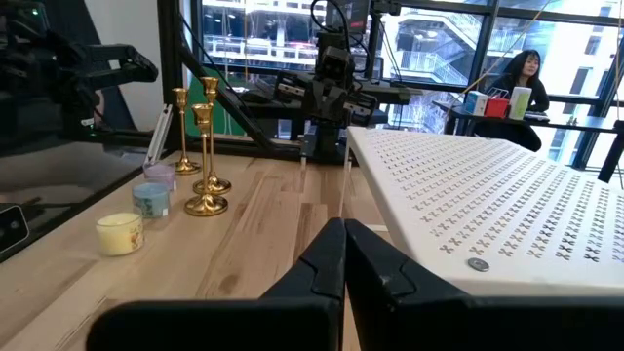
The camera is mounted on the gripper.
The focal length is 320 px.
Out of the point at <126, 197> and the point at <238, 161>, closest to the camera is the point at <126, 197>.
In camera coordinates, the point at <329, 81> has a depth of 57.1 centimeters.
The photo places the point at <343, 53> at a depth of 56.4 centimeters.
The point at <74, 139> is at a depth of 76.6 centimeters.
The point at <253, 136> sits 75.7 centimeters from the camera.
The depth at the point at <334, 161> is 75.1 centimeters.
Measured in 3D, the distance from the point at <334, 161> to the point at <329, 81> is 22.6 centimeters.
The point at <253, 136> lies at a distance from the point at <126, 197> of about 31.8 centimeters.
